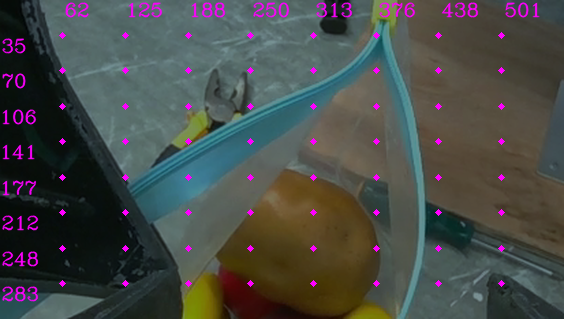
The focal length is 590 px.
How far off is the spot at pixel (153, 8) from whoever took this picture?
538 mm

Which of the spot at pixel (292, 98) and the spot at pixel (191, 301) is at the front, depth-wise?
The spot at pixel (292, 98)

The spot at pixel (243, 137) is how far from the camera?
179 mm

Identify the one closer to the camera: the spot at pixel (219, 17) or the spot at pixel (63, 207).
The spot at pixel (63, 207)

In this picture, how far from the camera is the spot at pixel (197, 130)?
454 mm

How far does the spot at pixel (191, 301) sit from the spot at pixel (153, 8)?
323 mm

